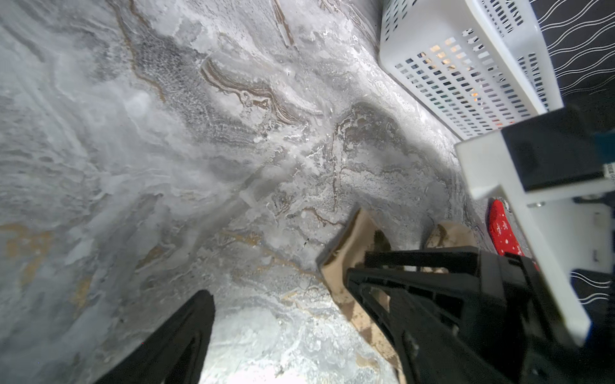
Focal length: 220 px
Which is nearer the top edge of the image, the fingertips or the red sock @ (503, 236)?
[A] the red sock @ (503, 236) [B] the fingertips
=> A
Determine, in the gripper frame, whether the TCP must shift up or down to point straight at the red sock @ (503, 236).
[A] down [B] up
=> A
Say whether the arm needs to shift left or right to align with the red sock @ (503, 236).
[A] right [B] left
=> A
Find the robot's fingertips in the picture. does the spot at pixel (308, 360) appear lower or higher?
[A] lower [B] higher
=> A
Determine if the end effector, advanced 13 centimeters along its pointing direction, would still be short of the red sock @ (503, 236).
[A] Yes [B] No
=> A
